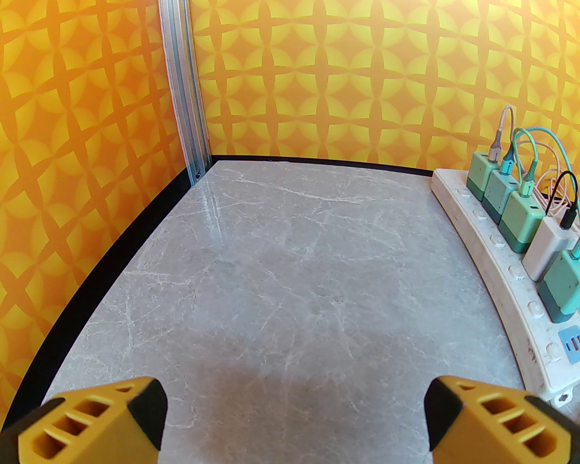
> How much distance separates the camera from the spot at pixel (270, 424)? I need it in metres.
I'd estimate 0.167 m.
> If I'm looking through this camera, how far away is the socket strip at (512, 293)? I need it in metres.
I'd estimate 0.188 m.
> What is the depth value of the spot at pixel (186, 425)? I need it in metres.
0.166 m.
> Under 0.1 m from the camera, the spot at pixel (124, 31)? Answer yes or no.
no
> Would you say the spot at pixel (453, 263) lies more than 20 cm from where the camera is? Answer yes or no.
yes
